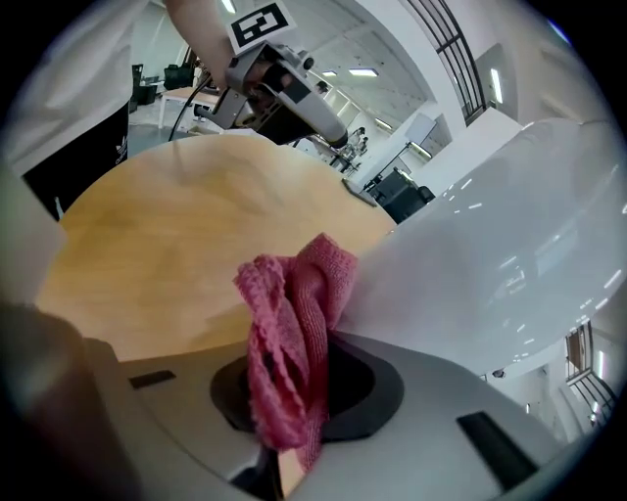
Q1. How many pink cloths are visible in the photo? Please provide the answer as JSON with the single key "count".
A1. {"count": 1}

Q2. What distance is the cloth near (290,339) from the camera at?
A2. 7.5 centimetres

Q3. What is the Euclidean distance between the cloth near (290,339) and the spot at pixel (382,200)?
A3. 232.8 centimetres

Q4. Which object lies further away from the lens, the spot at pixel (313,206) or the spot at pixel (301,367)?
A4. the spot at pixel (313,206)

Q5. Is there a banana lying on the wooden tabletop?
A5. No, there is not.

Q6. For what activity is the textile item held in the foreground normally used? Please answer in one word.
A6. Cleaning

